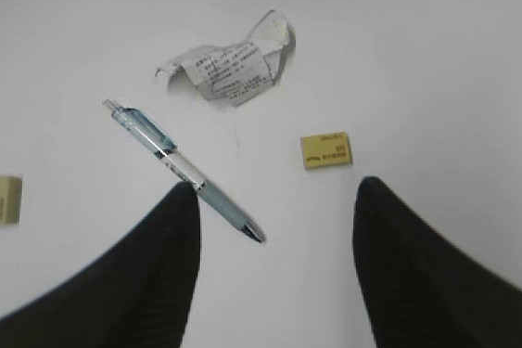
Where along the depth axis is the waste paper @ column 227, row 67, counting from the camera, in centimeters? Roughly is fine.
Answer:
Depth: 30 centimeters.
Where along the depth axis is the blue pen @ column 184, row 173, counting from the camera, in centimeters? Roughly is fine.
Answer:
Depth: 31 centimeters.
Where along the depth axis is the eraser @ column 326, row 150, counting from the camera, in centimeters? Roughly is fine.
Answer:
Depth: 31 centimeters.
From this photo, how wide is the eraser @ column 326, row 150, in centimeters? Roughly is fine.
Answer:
I'd put it at 3 centimeters.
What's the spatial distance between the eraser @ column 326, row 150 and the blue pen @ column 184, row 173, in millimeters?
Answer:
That's roughly 98 millimeters.
